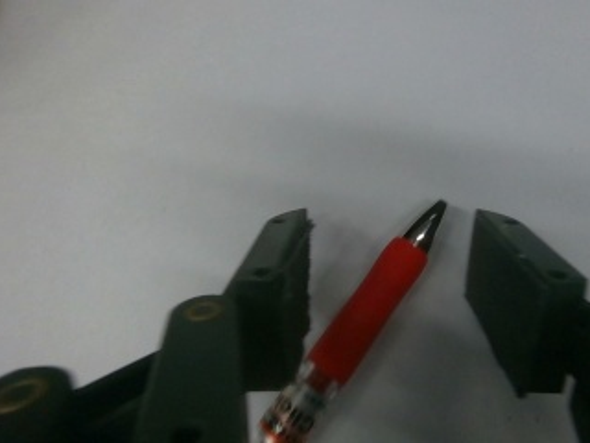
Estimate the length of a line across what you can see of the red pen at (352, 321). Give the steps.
Physical size ≈ 1.1 cm
Endpoints: (339, 312), (373, 336)
Apparent size = √((373 - 339)² + (336 - 312)²) = 42 px
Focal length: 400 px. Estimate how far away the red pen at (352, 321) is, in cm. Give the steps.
Depth = focal length · physical size / apparent size = 400 · 1.1 / 42 = 10.5 cm
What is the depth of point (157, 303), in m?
0.12
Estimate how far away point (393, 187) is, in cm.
12.4
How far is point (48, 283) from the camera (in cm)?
12.1
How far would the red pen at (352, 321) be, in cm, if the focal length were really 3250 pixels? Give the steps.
Depth = focal length · physical size / apparent size = 3250 · 1.1 / 42 = 85.1 cm
